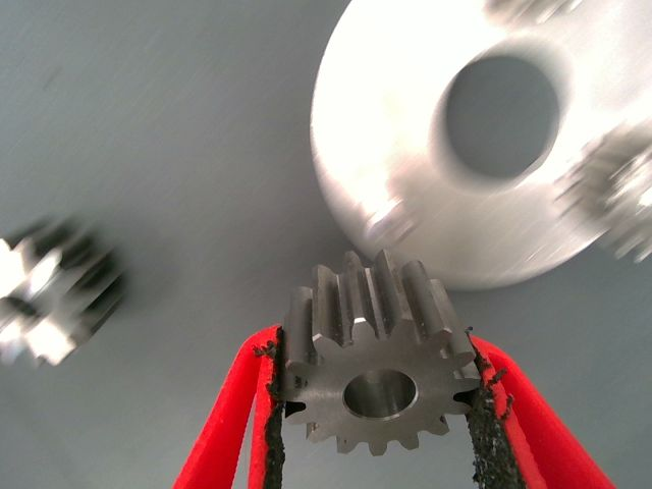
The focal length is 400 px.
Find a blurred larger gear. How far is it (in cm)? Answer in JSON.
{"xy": [56, 295], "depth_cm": 14.2}
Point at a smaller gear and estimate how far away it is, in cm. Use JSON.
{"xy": [379, 380], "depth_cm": 9.0}
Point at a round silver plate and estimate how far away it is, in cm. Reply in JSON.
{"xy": [397, 174], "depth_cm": 15.5}
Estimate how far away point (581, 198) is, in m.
0.162
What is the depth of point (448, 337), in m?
0.076
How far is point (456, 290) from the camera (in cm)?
18.2
